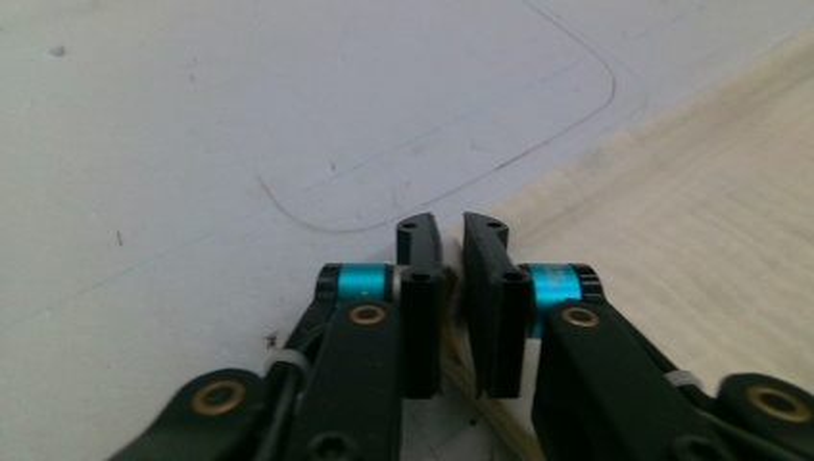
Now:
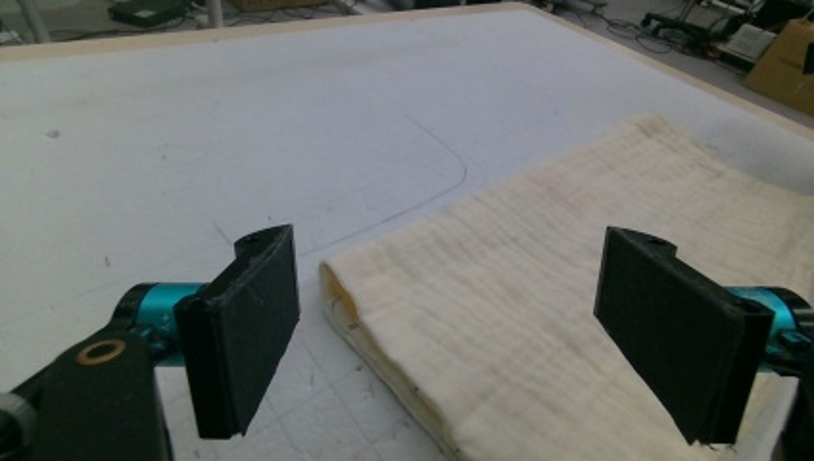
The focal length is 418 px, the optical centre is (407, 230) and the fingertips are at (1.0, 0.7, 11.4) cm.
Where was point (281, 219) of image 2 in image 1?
[350, 169]
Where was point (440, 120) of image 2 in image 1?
[570, 3]
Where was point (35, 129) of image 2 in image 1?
[38, 45]
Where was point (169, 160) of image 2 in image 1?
[199, 82]
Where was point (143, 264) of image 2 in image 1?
[164, 241]
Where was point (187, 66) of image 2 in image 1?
out of view
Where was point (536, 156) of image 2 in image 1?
[726, 56]
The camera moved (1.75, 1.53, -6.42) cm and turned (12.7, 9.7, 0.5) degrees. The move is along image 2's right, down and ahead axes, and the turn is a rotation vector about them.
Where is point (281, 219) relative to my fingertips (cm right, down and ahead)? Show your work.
Match in image 1: (350, 169)
Lens distortion: small
Without the rotation = (350, 169) rotated by (-12.7, -9.7, -0.5) degrees = (276, 263)
Parallax in y = 263 - 219 = 44 px
Pixels from centre = 263 - 230 = 33 px
Depth = (focal length * move down - pixels from centre * move ahead) / parallax = (418 * 1.53 - 33 * (-6.42)) / 44 = (639.54 - (-211.86)) / 44 = 851.4 / 44 = 19.3 cm
Right of the camera = (x - centre x) * depth / focal length = (281 - 407) * 19.3 / 418 = -5.8 cm
Down from the camera = (y - centre y) * depth / focal length = (219 - 230) * 19.3 / 418 = -0.5 cm
Offset = (right, down, depth) - fingertips = (-5.8, -0.5, 19.3) - (1.0, 0.7, 11.4) = (-6.8, -1.2, 7.9) cm
Between the fingers? no
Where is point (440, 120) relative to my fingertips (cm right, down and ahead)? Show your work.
Match in image 1: (570, 3)
Lens distortion: small
Without the rotation = (570, 3) rotated by (-12.7, -9.7, -0.5) degrees = (481, 118)
Parallax in x = 481 - 440 = 41 px
Pixels from centre = 481 - 407 = 74 px
Depth = (focal length * move right - pixels from centre * move ahead) / parallax = (418 * 1.75 - 74 * (-6.42)) / 41 = (731.5 - (-475.08)) / 41 = 1206.58 / 41 = 29.4 cm
Right of the camera = (x - centre x) * depth / focal length = (440 - 407) * 29.4 / 418 = 2.3 cm
Down from the camera = (y - centre y) * depth / focal length = (120 - 230) * 29.4 / 418 = -7.7 cm
Offset = (right, down, depth) - fingertips = (2.3, -7.7, 29.4) - (1.0, 0.7, 11.4) = (1.3, -8.4, 18.0) cm
Between the fingers? no
